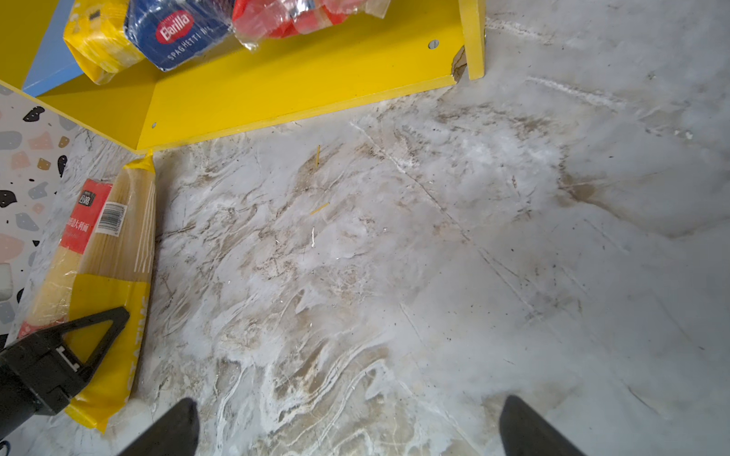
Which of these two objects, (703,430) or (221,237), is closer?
(703,430)

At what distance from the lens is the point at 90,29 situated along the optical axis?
0.660ft

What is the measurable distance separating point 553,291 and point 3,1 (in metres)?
0.626

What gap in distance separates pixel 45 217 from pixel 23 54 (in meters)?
0.403

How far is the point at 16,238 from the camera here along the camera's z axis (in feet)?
1.858

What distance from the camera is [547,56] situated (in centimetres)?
25.5

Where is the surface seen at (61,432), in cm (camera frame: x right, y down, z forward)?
(-39.4, 24.8, 37.0)

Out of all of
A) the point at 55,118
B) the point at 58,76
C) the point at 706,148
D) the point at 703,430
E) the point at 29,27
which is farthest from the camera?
the point at 55,118

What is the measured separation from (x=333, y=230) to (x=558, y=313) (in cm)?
18.4

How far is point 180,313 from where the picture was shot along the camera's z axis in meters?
0.341

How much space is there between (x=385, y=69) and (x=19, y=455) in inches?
26.46

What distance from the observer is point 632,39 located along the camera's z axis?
23.3 cm

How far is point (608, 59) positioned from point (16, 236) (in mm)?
934

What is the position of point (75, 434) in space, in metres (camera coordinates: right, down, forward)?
(-0.363, 0.242, 0.357)

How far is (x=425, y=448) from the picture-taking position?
0.208 metres

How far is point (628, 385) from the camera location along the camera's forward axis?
0.179 metres

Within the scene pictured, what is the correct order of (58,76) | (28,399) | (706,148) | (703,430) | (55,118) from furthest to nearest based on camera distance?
(55,118) > (58,76) > (28,399) > (706,148) > (703,430)

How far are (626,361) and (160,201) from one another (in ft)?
1.685

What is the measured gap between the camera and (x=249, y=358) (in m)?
0.286

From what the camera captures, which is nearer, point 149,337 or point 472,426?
point 472,426

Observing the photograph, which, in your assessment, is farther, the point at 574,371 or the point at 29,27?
the point at 29,27

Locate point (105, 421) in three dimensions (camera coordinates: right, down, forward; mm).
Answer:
(-275, 191, 304)

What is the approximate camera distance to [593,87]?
0.769 feet
